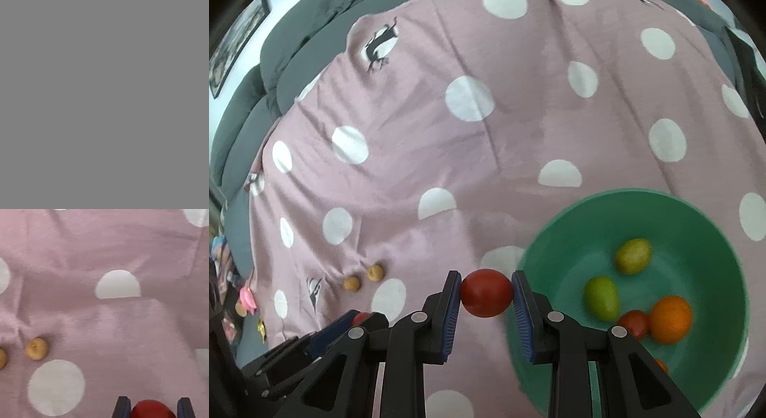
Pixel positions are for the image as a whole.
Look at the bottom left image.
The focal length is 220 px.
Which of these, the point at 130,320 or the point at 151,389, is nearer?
the point at 151,389

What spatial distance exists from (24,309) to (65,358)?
0.08m

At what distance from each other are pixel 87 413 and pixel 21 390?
86mm

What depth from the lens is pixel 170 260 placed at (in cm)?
32.5

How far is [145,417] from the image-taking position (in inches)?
4.10

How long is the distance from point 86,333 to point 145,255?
145mm

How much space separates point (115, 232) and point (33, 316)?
6.07 inches

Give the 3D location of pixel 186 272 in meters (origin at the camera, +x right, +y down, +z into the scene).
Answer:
(0.130, -0.070, 0.337)

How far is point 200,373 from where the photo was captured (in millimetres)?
201

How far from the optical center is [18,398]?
229mm

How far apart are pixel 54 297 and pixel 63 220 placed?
0.10 meters

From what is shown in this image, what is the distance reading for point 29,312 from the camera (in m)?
0.27

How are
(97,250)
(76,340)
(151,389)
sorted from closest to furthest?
1. (151,389)
2. (76,340)
3. (97,250)

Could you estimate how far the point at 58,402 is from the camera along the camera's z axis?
0.736ft

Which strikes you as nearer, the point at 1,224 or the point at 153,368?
the point at 153,368

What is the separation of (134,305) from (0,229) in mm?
223

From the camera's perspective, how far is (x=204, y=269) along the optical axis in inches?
13.19

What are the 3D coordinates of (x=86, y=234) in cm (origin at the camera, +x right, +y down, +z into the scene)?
(-2.8, -10.8, 29.0)

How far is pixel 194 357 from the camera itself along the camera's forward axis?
216mm

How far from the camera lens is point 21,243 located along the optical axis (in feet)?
0.95

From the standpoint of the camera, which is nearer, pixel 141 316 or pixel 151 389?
pixel 151 389

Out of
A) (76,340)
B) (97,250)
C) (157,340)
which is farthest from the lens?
(97,250)

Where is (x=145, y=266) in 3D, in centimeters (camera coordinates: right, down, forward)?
(6.1, -7.3, 32.9)
